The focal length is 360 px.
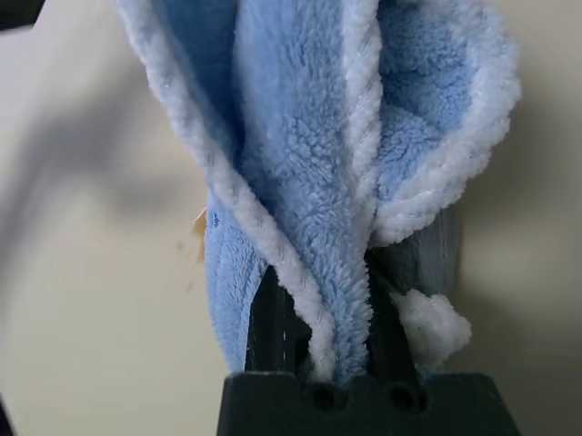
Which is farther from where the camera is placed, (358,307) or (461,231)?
(461,231)

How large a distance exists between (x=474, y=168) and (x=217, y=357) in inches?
5.06

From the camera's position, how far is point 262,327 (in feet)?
0.239

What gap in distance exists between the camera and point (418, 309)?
83 mm

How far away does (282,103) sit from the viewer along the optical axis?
70mm

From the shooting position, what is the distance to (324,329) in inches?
2.72

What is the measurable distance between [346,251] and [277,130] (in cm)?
2.7

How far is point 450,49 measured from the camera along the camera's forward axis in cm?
7.5

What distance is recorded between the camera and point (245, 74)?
0.071 m

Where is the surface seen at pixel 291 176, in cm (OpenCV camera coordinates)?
(0.1, -0.8, 7.1)

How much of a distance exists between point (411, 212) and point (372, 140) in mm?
17

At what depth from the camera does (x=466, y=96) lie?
0.074 m

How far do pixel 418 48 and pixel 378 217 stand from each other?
0.038 metres

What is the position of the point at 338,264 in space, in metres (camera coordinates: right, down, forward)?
(0.010, 0.009, 0.070)

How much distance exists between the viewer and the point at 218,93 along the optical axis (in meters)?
0.071

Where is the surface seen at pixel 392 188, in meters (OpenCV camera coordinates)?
(0.022, -0.006, 0.075)

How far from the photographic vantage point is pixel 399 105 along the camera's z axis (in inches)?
3.18

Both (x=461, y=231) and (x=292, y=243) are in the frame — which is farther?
(x=461, y=231)

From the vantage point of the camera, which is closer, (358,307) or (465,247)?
(358,307)
